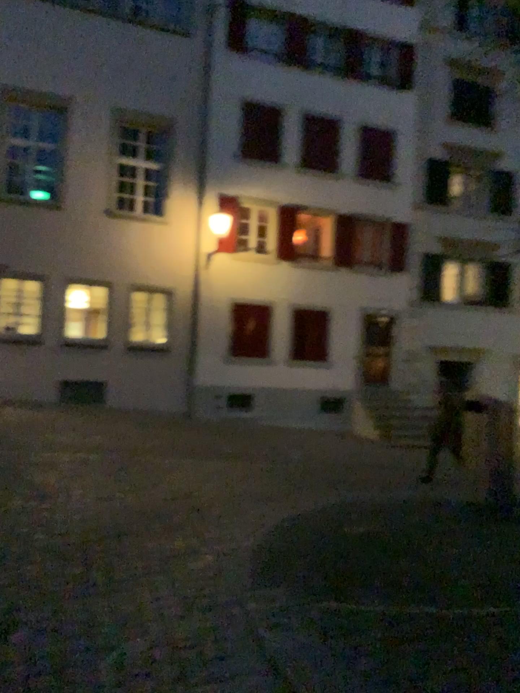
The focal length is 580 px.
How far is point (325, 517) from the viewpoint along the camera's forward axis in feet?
15.6

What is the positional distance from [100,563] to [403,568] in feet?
6.35

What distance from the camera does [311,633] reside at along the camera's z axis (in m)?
2.67

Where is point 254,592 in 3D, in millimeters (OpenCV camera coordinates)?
(-24, 1413, 3238)

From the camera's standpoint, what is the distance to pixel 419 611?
3.04m

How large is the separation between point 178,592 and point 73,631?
688mm

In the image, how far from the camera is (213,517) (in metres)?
4.85

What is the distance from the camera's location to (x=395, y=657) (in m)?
2.48

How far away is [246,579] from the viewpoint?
11.4ft

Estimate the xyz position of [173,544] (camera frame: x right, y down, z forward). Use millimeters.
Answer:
(-609, 1460, 4141)

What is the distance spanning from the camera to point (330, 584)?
11.0 feet

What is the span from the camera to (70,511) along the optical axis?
459cm

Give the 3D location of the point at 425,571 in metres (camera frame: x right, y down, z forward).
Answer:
(1.07, 1.49, 3.74)

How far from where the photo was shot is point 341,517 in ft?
15.9
